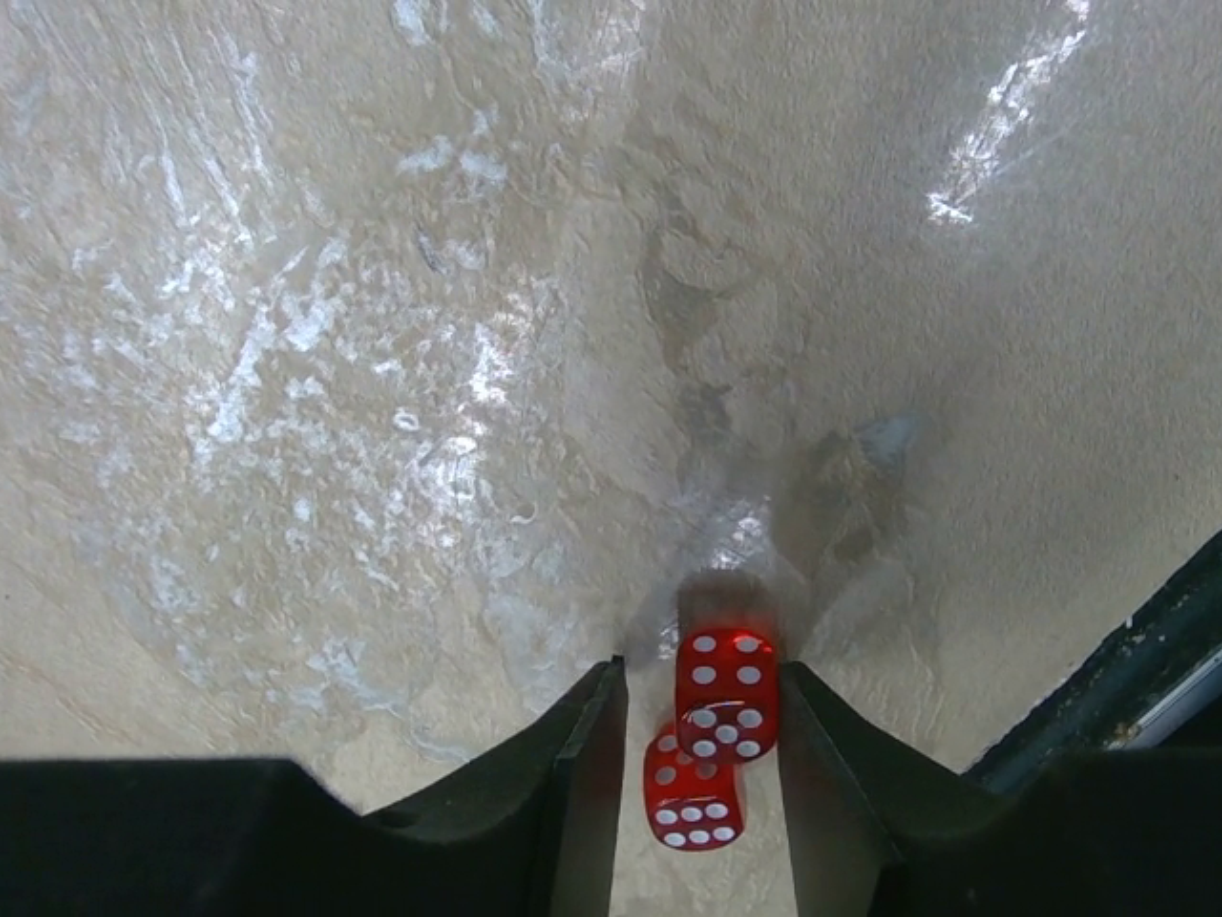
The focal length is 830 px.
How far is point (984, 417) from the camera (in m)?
0.13
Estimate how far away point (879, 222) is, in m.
0.12
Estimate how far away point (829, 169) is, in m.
0.11
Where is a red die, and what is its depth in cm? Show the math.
Location: (690, 788)
Opposite edges: (643, 792), (736, 779)
Apparent size = sqrt((736 - 643)^2 + (792 - 779)^2) = 94 px
Actual size ≈ 1.7 cm
Distance from the camera = focal length * actual size / apparent size = 830 * 1.7 / 94 = 15.0 cm
